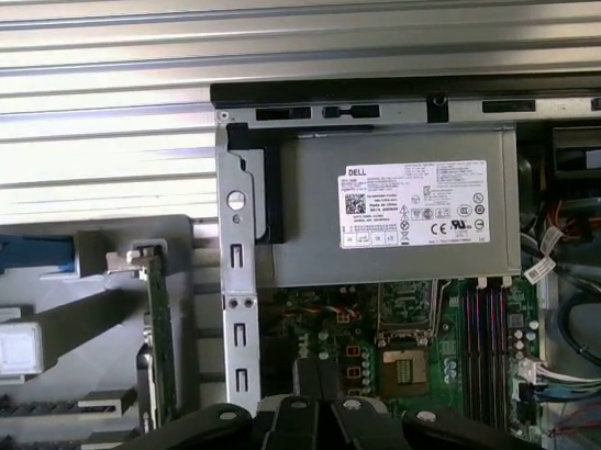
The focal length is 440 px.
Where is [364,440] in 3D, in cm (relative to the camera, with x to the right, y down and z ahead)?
(1.4, 4.7, 9.4)

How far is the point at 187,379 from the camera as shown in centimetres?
37.0

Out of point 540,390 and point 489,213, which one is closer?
point 489,213

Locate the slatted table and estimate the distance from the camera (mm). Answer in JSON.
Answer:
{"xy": [65, 135], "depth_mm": 371}

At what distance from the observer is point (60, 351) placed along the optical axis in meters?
0.252

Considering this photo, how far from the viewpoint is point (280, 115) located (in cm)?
21.3

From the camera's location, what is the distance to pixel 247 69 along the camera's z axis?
0.377 m

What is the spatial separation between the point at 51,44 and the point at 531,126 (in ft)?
1.248

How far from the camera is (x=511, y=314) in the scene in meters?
0.366

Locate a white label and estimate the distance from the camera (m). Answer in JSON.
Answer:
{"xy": [414, 206], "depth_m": 0.225}

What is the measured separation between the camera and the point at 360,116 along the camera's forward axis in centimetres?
21.5

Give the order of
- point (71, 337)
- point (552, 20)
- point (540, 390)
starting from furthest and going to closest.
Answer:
point (552, 20), point (540, 390), point (71, 337)

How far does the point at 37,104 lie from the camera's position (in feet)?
1.216

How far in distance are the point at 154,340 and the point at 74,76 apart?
24.4 centimetres

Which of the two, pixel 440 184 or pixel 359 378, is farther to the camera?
pixel 359 378

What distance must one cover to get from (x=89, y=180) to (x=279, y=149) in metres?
0.236

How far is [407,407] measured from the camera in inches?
14.39

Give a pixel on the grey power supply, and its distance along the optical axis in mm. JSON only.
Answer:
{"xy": [305, 246], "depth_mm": 222}

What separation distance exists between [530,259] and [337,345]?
0.182 meters

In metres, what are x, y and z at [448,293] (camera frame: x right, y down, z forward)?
(0.125, 0.058, 0.369)
